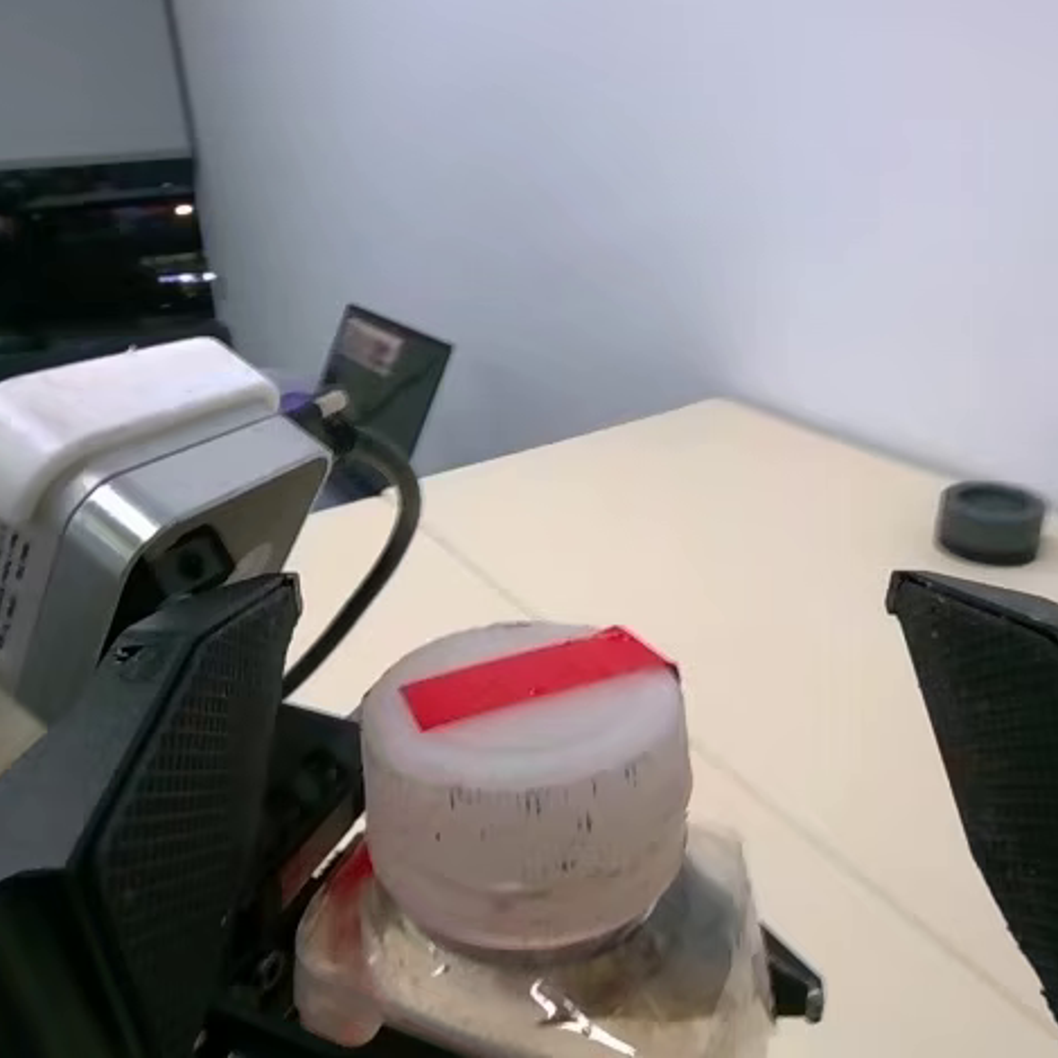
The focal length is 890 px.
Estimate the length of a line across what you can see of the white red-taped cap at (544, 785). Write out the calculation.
Actual size ≈ 3.7 cm
Endpoints: (368, 795), (688, 777)
Size in pixels = √((688 - 368)² + (795 - 777)²) = 321 px
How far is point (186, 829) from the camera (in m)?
0.072
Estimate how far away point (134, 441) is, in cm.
11.6
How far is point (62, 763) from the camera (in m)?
0.065
